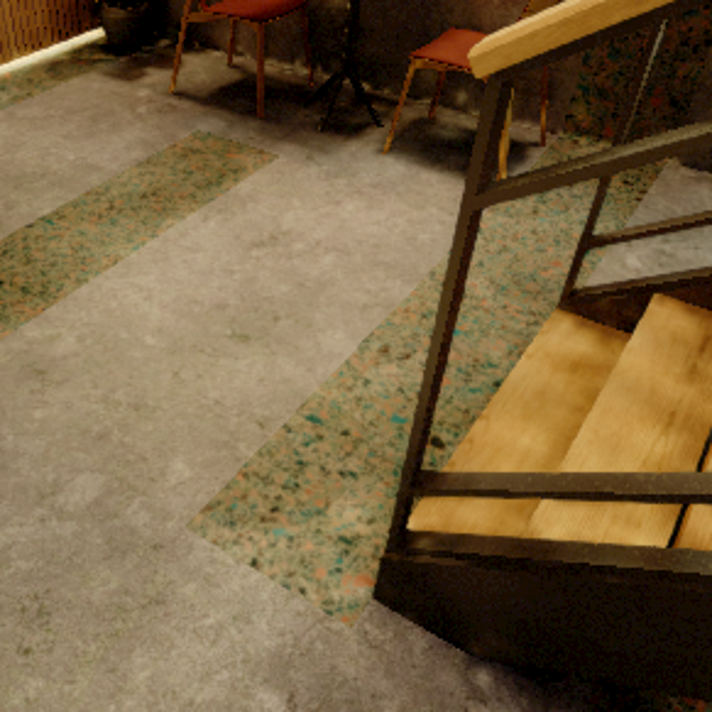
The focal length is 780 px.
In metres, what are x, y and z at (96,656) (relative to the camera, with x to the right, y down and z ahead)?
(-0.59, 0.69, 1.70)

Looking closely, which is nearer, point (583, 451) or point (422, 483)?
point (422, 483)

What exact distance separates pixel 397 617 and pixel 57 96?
11.4ft

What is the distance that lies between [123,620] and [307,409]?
0.88 m

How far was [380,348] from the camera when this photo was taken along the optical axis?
268 centimetres

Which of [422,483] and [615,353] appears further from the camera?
[615,353]

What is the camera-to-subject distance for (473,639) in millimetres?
1811

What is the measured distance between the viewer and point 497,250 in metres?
3.24

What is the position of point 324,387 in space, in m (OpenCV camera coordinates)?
(-0.12, 0.10, 2.50)

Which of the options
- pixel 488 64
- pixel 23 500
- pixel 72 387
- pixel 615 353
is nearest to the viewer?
pixel 488 64

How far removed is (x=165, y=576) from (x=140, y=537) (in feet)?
0.45

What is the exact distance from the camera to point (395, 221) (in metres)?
3.35

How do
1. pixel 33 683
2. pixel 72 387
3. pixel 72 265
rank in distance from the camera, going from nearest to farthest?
pixel 33 683
pixel 72 387
pixel 72 265

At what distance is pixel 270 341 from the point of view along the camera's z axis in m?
2.65

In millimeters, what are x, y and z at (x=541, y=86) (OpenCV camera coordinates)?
(819, -1242, 3852)

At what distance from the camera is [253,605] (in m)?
1.86

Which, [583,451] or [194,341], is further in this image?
[194,341]

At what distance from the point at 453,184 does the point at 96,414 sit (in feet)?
6.74

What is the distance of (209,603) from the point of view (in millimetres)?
1848

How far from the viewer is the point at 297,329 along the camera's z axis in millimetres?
2717

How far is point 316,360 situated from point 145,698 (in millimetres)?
1243

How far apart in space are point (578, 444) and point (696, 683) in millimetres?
574

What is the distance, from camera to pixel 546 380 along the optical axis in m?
2.39
